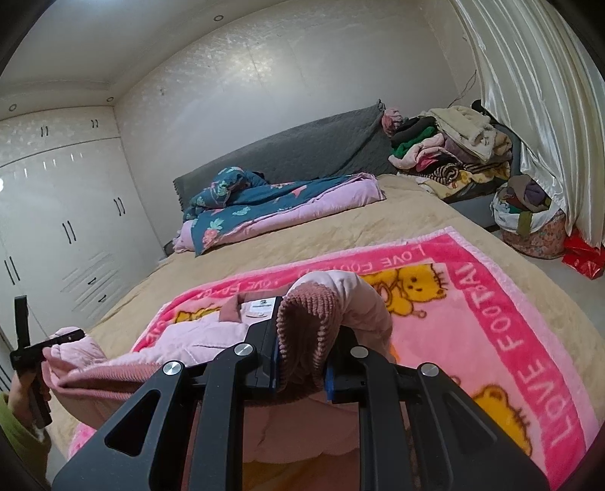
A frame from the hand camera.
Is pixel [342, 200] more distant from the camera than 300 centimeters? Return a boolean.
False
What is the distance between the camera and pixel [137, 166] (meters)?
The camera is 2.309 meters from pixel [137, 166].
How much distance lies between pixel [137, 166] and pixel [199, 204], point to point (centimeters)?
Roughly 166.6 centimeters in a straight line.
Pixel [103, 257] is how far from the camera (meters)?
About 1.833 meters.
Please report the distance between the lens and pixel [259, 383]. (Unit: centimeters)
6.6 centimeters from the camera.
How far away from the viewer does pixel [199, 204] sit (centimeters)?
It's 160.6 centimeters away.
